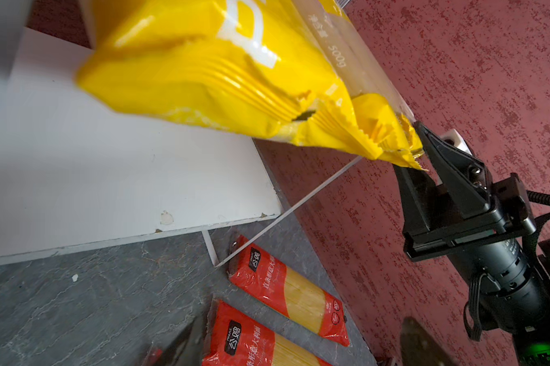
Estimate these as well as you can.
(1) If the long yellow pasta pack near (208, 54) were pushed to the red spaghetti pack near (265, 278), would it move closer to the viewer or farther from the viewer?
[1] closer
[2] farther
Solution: [2]
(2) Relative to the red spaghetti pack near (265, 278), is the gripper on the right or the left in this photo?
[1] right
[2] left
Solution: [1]
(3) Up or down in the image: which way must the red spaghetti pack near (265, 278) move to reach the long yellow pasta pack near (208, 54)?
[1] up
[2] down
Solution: [1]
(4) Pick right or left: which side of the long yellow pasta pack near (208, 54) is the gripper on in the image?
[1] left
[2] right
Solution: [2]
